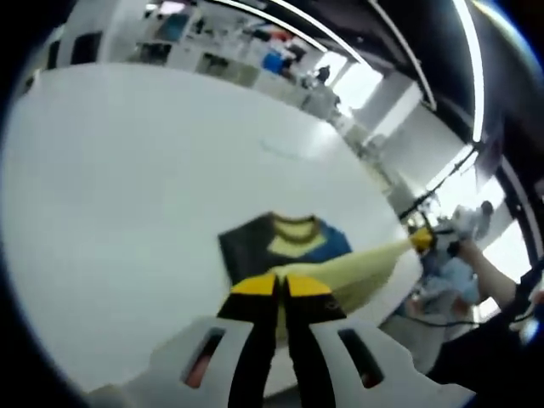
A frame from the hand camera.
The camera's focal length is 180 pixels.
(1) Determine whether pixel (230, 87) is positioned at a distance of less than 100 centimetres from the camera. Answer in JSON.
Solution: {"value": true}
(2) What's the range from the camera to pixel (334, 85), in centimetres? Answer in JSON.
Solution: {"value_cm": 494.1}
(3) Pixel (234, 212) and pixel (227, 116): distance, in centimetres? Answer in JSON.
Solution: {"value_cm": 38.6}
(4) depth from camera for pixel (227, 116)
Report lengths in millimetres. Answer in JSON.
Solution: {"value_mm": 555}
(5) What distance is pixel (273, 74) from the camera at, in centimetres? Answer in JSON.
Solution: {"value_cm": 193.5}
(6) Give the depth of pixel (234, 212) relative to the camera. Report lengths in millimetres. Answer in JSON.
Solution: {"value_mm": 335}
